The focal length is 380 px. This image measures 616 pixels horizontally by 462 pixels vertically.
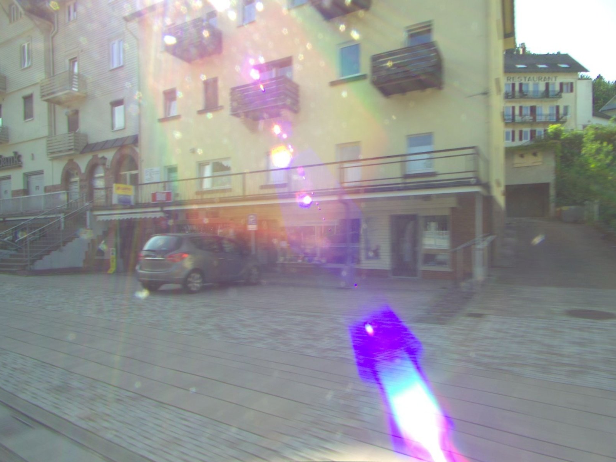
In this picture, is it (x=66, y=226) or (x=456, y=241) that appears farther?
(x=66, y=226)

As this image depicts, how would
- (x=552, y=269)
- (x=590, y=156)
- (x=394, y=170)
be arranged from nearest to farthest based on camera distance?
(x=552, y=269) → (x=394, y=170) → (x=590, y=156)

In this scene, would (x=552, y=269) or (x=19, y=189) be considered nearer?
(x=552, y=269)

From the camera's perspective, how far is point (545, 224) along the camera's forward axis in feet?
71.6

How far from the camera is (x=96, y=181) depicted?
76.6 ft

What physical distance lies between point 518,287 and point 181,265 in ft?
27.6

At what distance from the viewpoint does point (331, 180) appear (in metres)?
14.9

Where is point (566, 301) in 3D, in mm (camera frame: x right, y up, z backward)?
(5135, -1346, -7177)

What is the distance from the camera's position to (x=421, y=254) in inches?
516

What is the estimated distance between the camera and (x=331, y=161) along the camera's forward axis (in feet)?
48.9

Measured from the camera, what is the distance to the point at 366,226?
14093 mm

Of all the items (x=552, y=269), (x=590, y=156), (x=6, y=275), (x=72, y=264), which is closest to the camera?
(x=552, y=269)

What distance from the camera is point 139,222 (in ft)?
67.4

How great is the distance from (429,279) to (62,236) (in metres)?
15.6

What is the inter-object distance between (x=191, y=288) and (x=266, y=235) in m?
7.32

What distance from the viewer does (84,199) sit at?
909 inches

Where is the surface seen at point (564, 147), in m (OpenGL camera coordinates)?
(20.46, 6.42, -29.03)

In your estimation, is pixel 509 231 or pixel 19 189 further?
pixel 19 189

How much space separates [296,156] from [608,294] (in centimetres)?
1140

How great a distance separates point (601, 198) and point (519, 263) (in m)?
14.8

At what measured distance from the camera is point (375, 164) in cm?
1397

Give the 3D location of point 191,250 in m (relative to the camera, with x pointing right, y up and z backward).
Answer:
(-3.05, -0.49, -10.21)

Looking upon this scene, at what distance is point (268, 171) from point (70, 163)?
47.7 feet
